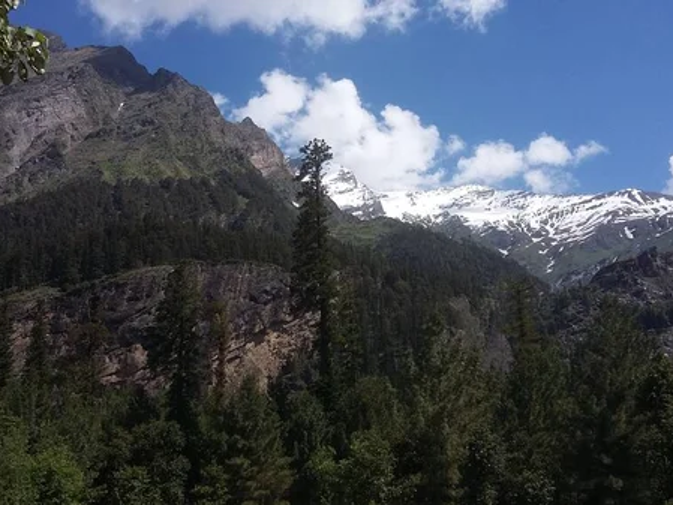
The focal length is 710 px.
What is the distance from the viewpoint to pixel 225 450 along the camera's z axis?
1972 inches

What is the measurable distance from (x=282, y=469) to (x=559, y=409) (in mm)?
21296

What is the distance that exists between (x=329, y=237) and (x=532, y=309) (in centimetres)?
2777

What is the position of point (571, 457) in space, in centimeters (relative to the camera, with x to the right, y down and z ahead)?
(1090, 951, 3315)

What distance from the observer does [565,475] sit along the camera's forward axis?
33.2 metres

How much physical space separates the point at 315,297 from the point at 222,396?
1524cm

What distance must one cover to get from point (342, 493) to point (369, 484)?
7071mm

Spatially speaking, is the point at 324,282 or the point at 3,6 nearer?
the point at 3,6

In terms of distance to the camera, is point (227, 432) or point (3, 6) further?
point (227, 432)

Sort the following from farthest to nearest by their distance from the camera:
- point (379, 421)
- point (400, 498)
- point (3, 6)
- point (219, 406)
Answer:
point (219, 406)
point (379, 421)
point (400, 498)
point (3, 6)

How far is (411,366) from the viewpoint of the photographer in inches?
1325

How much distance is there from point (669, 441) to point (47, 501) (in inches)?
1383

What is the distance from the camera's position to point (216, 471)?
47.7m

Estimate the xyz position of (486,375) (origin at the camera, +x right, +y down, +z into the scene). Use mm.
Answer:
(10672, 8754, 50902)

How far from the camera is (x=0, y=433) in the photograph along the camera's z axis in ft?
125

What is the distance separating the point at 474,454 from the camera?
34439 mm

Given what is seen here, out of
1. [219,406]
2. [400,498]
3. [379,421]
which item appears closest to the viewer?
[400,498]

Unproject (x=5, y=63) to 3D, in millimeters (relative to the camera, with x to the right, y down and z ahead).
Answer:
(-2518, -1436, 5380)

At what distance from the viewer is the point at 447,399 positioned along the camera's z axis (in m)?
31.1

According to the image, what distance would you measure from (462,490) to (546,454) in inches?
387

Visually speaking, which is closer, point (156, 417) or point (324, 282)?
point (324, 282)

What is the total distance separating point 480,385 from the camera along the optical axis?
36605 mm

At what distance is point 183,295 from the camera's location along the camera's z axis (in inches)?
2450
